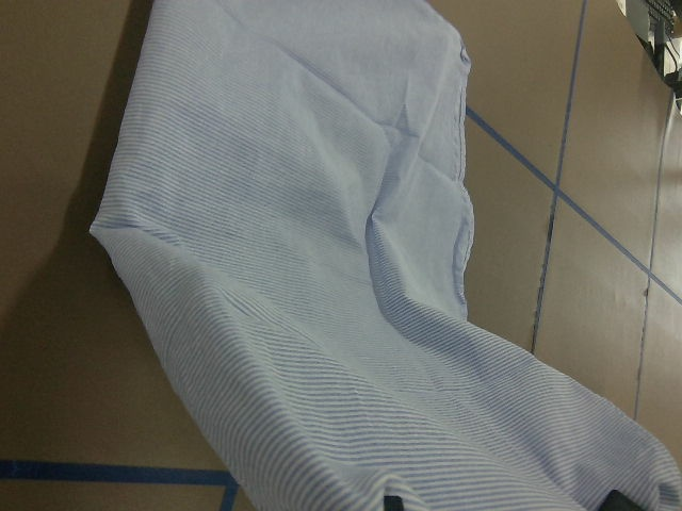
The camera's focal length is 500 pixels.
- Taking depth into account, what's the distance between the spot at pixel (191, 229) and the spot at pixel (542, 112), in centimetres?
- approx 53.5 cm
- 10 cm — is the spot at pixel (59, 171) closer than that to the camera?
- No.
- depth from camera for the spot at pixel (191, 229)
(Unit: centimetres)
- Looks like 30.6 cm.
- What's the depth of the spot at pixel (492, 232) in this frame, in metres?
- About 0.576 m from the camera.
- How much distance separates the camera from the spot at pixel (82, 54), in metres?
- 0.285 m.
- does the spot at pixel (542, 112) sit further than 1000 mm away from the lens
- No.
